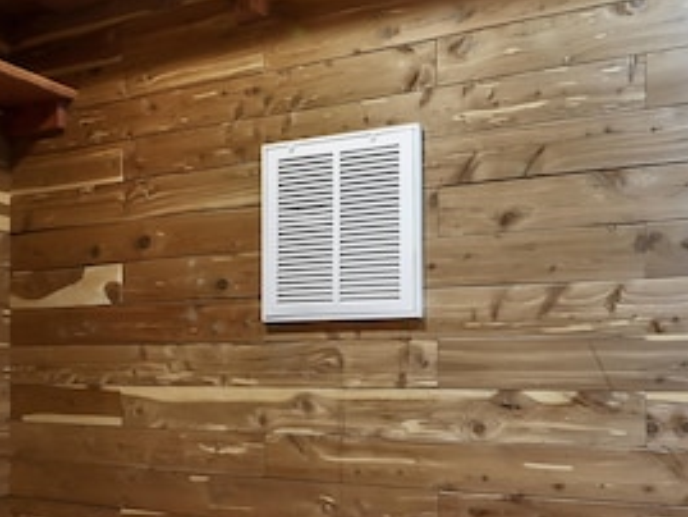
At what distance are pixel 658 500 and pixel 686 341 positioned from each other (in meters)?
0.31

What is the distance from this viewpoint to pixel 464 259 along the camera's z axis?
145cm

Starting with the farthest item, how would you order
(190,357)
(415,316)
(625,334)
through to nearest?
(190,357) > (415,316) > (625,334)

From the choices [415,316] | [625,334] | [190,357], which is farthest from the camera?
[190,357]

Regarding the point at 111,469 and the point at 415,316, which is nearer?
the point at 415,316

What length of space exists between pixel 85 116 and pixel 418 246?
3.67 ft

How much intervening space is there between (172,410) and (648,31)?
1.42m

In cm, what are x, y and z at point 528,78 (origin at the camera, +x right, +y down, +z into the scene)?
(40, -37, 145)

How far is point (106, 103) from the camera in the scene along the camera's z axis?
2114 millimetres

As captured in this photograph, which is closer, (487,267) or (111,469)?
(487,267)

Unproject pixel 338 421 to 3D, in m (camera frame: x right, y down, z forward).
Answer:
(0.00, 0.38, 1.56)

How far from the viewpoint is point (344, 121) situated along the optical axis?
5.51ft

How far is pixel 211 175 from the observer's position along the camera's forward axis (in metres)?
1.87

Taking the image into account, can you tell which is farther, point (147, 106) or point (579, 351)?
point (147, 106)

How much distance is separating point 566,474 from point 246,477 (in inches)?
31.8

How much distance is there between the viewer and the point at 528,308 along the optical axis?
1.35m

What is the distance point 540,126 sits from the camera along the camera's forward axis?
1411 millimetres

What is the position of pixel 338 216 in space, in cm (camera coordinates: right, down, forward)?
(0, -8, 161)

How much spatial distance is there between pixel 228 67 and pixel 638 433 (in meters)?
1.34

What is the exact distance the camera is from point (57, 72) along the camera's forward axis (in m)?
2.24

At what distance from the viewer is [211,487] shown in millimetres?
1727

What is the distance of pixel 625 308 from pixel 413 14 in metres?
0.82

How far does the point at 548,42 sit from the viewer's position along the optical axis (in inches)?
56.4
